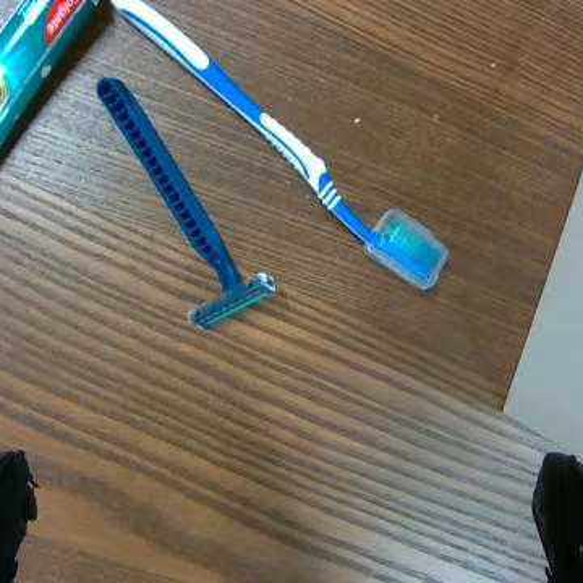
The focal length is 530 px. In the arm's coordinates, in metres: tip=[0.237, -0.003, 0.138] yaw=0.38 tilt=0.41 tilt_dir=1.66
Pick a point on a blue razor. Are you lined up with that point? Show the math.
Blue razor: pixel (243, 292)
Where the gripper would land: (245, 344)
Error right in the image ≈ -0.002 m
Error up in the image ≈ 0.025 m
Image right, in the arm's axes = (cos(yaw), sin(yaw)) = (cos(0.38), sin(0.38)) = (0.929, 0.371)
Image up, in the arm's axes = (-sin(yaw), cos(yaw)) = (-0.371, 0.929)
Move = error right × image right + error up × image up = -0.002 × (0.929, 0.371) + 0.025 × (-0.371, 0.929) = (-0.011, 0.022) m
New position = tip + move = (0.237, -0.003) + (-0.011, 0.022) = (0.226, 0.019) m
Length of the move = √((-0.011)² + 0.022²) = 0.025 m
Lined up (within 0.02 m)? 0.025 ≥ 0.02, so no
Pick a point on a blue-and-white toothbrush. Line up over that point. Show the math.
Blue-and-white toothbrush: pixel (402, 243)
Where the gripper would land: (245, 344)
Error right in the image ≈ 0.069 m
Error up in the image ≈ 0.047 m
Image right, in the arm's axes = (cos(yaw), sin(yaw)) = (cos(0.38), sin(0.38)) = (0.929, 0.371)
Image up, in the arm's axes = (-sin(yaw), cos(yaw)) = (-0.371, 0.929)
Move = error right × image right + error up × image up = 0.069 × (0.929, 0.371) + 0.047 × (-0.371, 0.929) = (0.047, 0.069) m
New position = tip + move = (0.237, -0.003) + (0.047, 0.069) = (0.284, 0.066) m
Length of the move = √(0.047² + 0.069²) = 0.083 m
Already lined up (within 0.02 m)? 0.083 ≥ 0.02, so no
